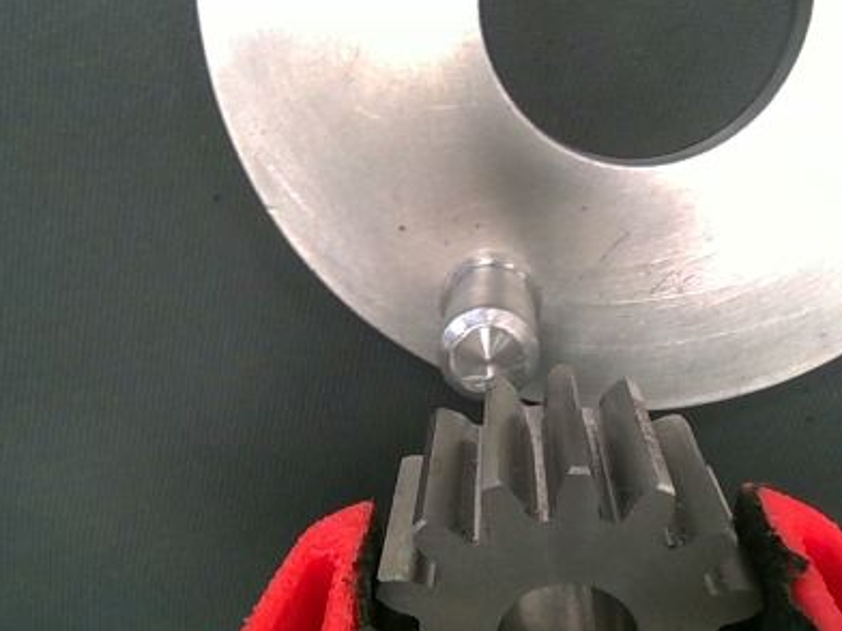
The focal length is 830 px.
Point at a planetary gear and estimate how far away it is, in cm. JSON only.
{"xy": [561, 559], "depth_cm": 8.2}
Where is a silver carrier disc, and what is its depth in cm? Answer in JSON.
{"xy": [716, 269], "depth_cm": 14.0}
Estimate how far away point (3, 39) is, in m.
0.135
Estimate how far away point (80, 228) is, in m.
0.146
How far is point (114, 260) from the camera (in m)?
0.148
